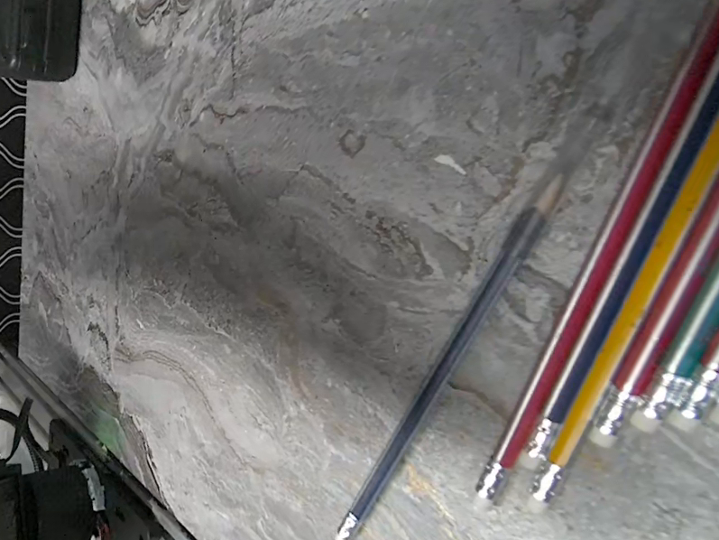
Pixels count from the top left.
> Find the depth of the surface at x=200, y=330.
38.0 cm.
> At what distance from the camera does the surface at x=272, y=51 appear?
33.3 cm.
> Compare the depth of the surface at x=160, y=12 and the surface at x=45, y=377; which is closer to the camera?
The surface at x=160, y=12.
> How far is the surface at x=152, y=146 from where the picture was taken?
41.3 cm.
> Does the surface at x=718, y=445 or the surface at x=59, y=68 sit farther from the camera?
The surface at x=59, y=68.
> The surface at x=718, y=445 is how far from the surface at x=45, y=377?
54.3 cm.
